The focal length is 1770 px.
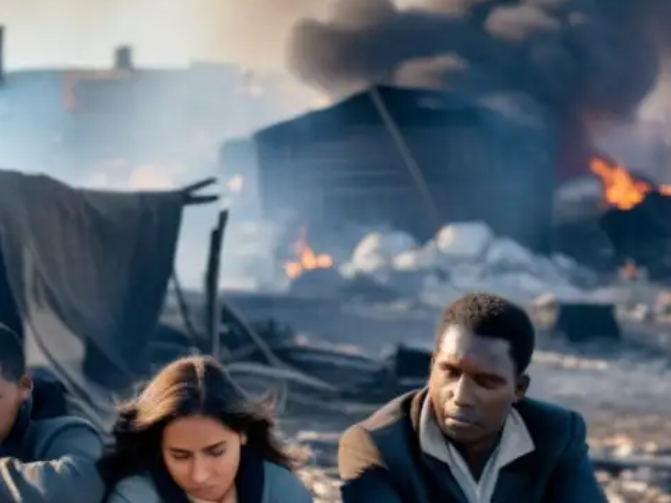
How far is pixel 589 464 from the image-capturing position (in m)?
4.46

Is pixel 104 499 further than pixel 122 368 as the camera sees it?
No

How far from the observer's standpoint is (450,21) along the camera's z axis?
41.6m

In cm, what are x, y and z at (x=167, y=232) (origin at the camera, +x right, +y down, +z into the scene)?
(-140, -16, 1466)

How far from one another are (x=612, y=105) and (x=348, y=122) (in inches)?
386

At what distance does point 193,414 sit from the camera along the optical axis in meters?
4.18

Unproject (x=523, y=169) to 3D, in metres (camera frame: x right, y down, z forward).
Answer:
(3.77, -1.63, 35.97)

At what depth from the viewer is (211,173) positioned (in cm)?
4094

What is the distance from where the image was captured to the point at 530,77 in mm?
40728

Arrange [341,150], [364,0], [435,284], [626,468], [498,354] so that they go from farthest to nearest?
[364,0] → [341,150] → [435,284] → [626,468] → [498,354]

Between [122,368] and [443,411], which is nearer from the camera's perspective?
[443,411]

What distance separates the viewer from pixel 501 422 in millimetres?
4371

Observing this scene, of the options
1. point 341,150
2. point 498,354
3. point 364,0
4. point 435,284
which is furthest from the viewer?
point 364,0

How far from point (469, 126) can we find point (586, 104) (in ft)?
24.6

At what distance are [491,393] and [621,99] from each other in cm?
3971

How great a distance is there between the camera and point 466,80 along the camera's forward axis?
39.5 m

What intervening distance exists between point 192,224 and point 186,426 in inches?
1338

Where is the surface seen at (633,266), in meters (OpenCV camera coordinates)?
(5.57, 0.29, 33.50)

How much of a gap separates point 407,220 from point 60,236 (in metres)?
21.7

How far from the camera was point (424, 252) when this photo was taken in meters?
31.8

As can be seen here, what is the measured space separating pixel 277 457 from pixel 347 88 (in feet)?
124

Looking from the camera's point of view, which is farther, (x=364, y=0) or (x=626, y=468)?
(x=364, y=0)

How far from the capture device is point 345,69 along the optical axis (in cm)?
4190
